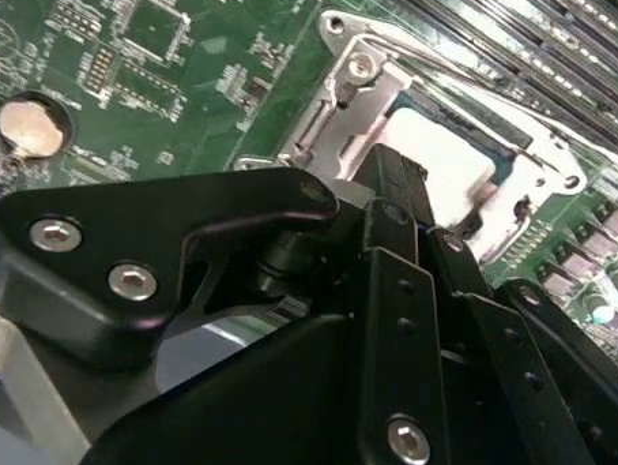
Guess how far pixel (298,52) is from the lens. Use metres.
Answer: Estimated at 0.162 m.
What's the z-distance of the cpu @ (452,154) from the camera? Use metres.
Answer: I'd say 0.167 m.
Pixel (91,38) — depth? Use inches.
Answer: That's 6.5 in.
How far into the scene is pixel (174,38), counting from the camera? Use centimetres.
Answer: That's 16.4 cm.
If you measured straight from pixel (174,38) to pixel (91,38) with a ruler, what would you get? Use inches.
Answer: About 1.0 in apart.
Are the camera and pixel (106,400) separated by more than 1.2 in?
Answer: yes
